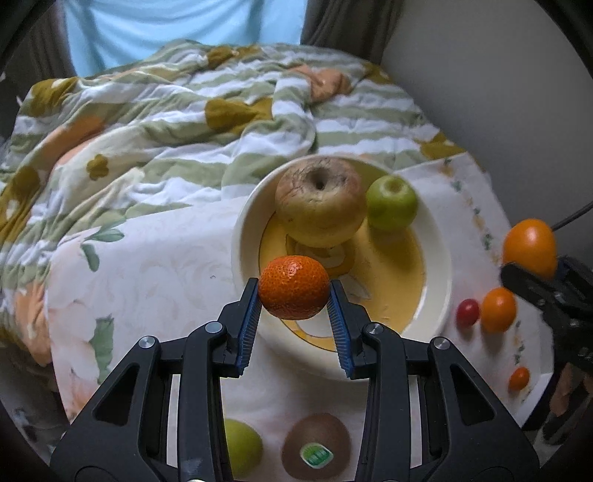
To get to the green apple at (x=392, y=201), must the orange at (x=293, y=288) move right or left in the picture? Right.
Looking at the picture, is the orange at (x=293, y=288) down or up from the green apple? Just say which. Down.
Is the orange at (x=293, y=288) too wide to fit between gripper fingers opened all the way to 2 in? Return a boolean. False
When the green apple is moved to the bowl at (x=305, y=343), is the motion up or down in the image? Down.
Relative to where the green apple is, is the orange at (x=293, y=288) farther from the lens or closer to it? Closer.
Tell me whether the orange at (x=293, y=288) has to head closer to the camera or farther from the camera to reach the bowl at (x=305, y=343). Farther.
